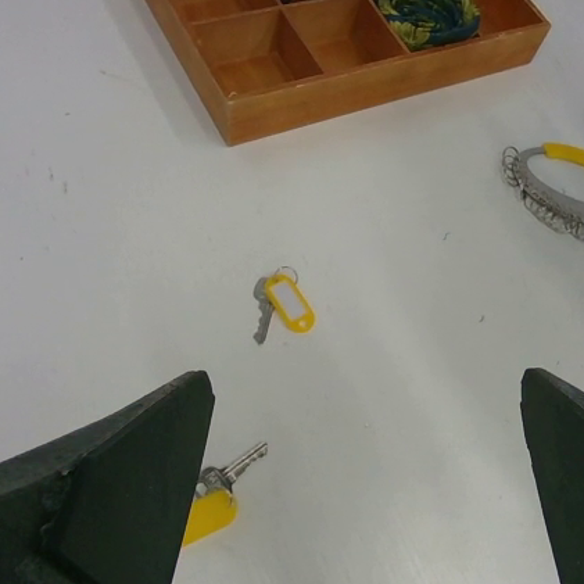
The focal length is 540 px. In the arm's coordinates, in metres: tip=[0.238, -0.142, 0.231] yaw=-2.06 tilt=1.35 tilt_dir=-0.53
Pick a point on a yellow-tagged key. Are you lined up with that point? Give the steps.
Yellow-tagged key: pixel (294, 310)
Where the gripper would land if it went straight down: (297, 493)
Offset right in the picture ~ -0.009 m
Offset up in the picture ~ 0.126 m
Picture right, in the arm's axes = (cos(yaw), sin(yaw)) = (cos(-2.06), sin(-2.06)) = (-0.470, -0.883)
Picture up, in the arm's axes = (-sin(yaw), cos(yaw)) = (0.883, -0.470)
Move = offset right * picture right + offset up * picture up = -0.009 * (-0.470, -0.883) + 0.126 * (0.883, -0.470) = (0.115, -0.051) m
Goal = tip + move = (0.238, -0.142) + (0.115, -0.051) = (0.353, -0.193) m
Distance to move = sqrt(0.115**2 + (-0.051)**2) = 0.126 m
Lined up (within 0.02 m)? 0.126 >= 0.02, so no
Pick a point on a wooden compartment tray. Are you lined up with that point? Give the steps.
Wooden compartment tray: pixel (272, 67)
Where the gripper would land if it went straight down: (297, 493)
Offset right in the picture ~ -0.045 m
Offset up in the picture ~ 0.363 m
Picture right, in the arm's axes = (cos(yaw), sin(yaw)) = (cos(-2.06), sin(-2.06)) = (-0.470, -0.883)
Picture up, in the arm's axes = (-sin(yaw), cos(yaw)) = (0.883, -0.470)
Move = offset right * picture right + offset up * picture up = -0.045 * (-0.470, -0.883) + 0.363 * (0.883, -0.470) = (0.342, -0.131) m
Goal = tip + move = (0.238, -0.142) + (0.342, -0.131) = (0.580, -0.273) m
Distance to move = sqrt(0.342**2 + (-0.131)**2) = 0.366 m
Lined up (within 0.02 m)? 0.366 >= 0.02, so no
